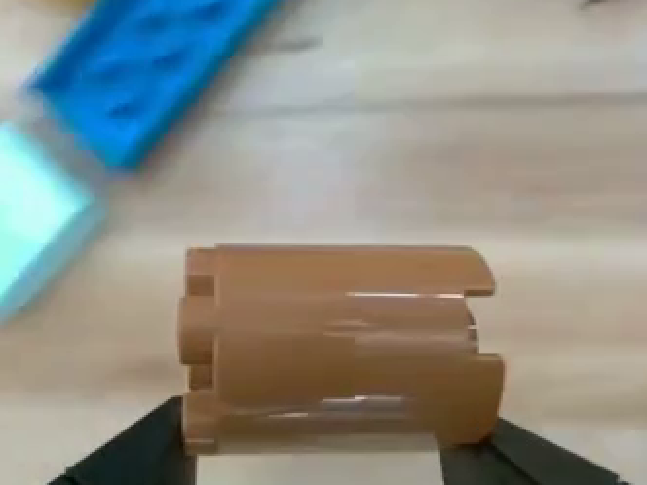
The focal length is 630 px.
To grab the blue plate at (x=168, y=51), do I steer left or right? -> Left for the blue plate at (x=168, y=51).
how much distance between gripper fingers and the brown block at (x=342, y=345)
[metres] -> Close to 0.029 metres.
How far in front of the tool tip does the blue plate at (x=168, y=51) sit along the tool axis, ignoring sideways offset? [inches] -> Roughly 2.7 inches ahead of the tips.
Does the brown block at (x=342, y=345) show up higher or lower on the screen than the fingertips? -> The brown block at (x=342, y=345) is higher in the picture.
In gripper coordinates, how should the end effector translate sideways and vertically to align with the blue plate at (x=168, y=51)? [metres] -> Shift 0.033 metres to the left and 0.062 metres up.
